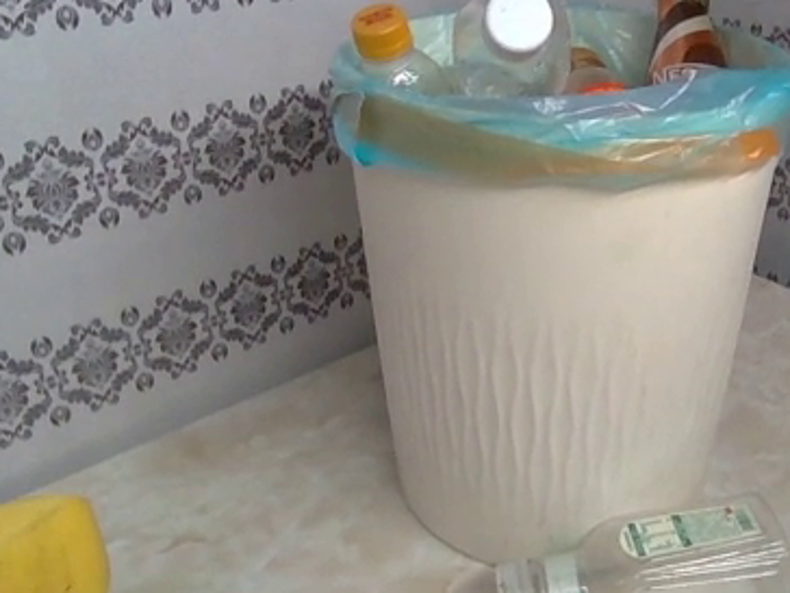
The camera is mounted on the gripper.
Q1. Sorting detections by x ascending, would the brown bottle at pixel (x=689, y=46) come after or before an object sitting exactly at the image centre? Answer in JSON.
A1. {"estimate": "after"}

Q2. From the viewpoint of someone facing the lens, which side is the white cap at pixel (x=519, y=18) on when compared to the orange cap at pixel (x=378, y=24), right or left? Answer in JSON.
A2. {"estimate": "left"}

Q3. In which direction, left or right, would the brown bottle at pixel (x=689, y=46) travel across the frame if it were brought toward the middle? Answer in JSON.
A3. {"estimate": "left"}

